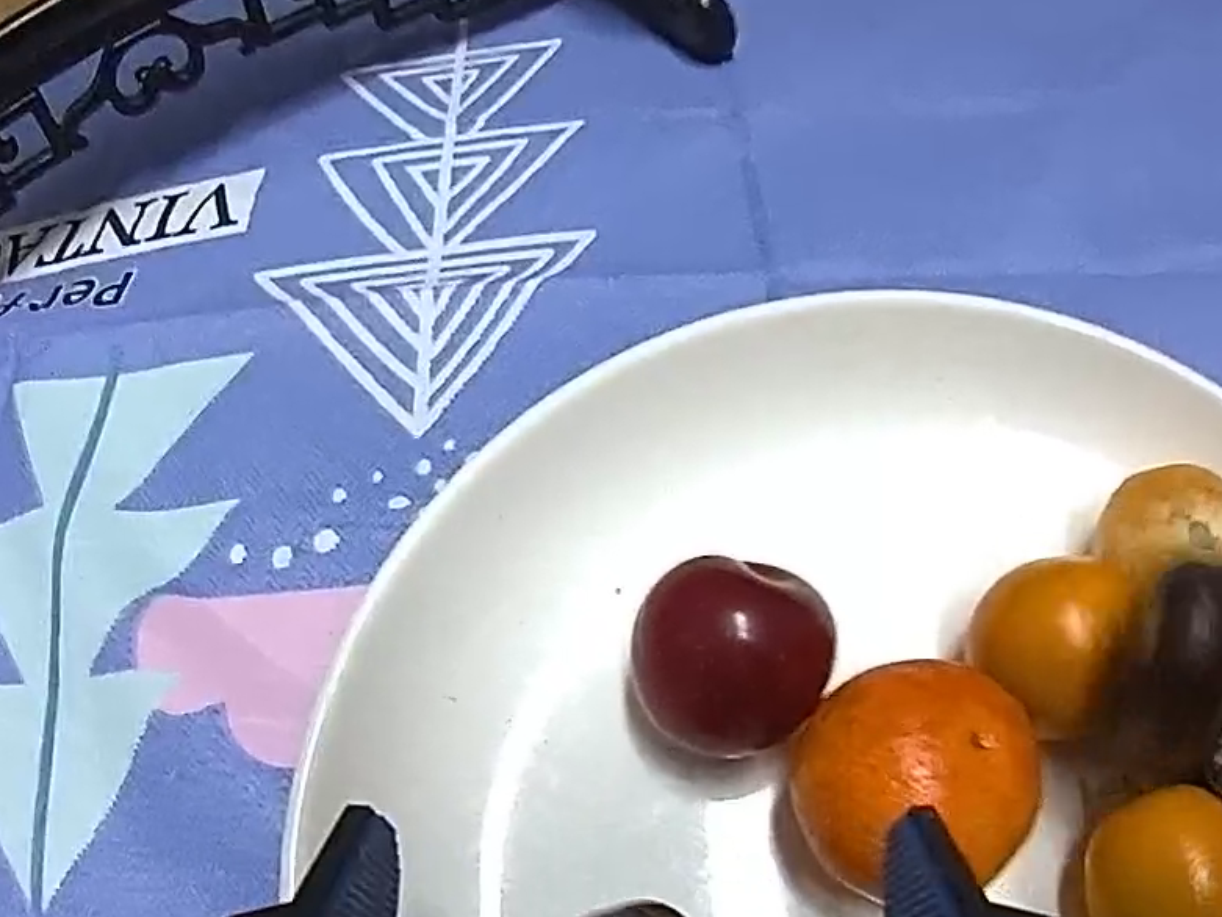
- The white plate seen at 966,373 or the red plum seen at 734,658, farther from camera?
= white plate
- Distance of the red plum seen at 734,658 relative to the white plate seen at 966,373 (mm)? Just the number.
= 99
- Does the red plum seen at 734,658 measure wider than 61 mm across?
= no
